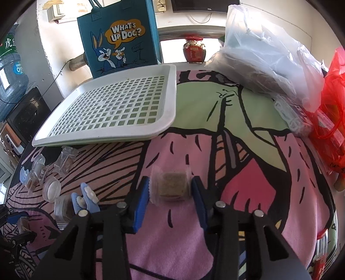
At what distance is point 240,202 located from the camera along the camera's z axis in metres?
0.104

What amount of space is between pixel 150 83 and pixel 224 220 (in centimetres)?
28.0

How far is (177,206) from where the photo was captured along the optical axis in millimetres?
110

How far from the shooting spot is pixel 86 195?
0.105 m

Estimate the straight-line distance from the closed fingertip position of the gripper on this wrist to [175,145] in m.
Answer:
0.047

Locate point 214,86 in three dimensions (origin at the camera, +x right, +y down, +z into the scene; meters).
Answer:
(0.090, -0.124, 0.246)

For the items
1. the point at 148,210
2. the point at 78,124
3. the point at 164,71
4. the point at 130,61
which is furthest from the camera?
the point at 130,61

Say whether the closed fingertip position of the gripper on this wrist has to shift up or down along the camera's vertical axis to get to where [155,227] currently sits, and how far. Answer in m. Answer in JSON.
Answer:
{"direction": "down", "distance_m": 0.036}

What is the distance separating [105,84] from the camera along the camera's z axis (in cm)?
30.6

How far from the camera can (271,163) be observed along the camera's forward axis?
121 mm

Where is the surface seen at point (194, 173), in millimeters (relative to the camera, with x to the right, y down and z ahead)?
(24, 28, 130)

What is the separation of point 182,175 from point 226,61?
0.277 meters

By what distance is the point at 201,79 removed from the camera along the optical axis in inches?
10.76

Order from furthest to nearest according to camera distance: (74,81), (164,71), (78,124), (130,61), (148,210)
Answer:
(74,81) > (130,61) > (164,71) > (78,124) > (148,210)

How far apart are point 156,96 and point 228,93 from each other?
136mm

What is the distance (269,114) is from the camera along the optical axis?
17.2 cm

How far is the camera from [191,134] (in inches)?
6.47

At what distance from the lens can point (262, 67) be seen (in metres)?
0.188

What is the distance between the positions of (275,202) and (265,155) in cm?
5.8

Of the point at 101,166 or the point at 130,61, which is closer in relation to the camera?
the point at 101,166

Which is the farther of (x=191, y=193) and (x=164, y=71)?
(x=164, y=71)

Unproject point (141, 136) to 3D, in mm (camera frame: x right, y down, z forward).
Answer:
(-29, -9, 128)

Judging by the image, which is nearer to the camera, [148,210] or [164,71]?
[148,210]

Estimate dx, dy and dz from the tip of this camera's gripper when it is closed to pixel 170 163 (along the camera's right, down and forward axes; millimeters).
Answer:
(-1, -17, 12)

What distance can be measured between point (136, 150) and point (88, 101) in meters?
0.214

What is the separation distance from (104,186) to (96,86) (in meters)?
0.311

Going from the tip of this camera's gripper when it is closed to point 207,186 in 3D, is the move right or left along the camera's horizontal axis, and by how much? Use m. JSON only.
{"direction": "right", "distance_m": 0.033}
